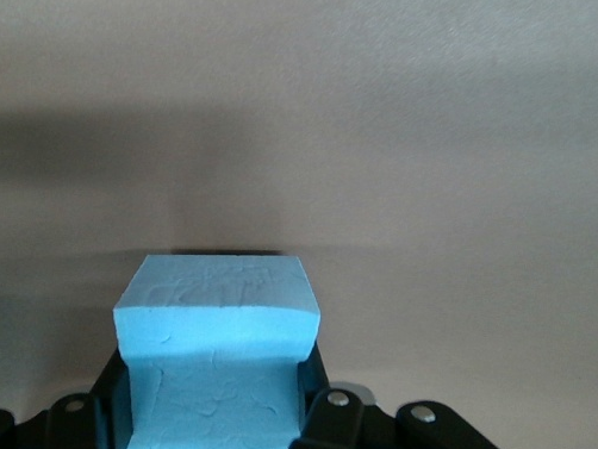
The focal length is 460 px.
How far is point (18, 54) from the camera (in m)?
0.185
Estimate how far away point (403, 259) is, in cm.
20.1
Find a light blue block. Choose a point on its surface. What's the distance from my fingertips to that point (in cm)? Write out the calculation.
Where the fingertips would meet: pixel (217, 357), depth: about 16.4 cm
Light blue block: pixel (215, 330), depth: about 13.2 cm
Ahead = object depth - fingertip depth = 13.2 - 16.4 = -3.2 cm
Right of the fingertips: about 0.1 cm
Down from the fingertips: about -1.9 cm
Straight-line distance = sqrt(ahead^2 + right^2 + down^2) = sqrt((-3.2)^2 + 0.1^2 + (-1.9)^2) = 3.7 cm
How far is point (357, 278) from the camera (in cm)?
20.3
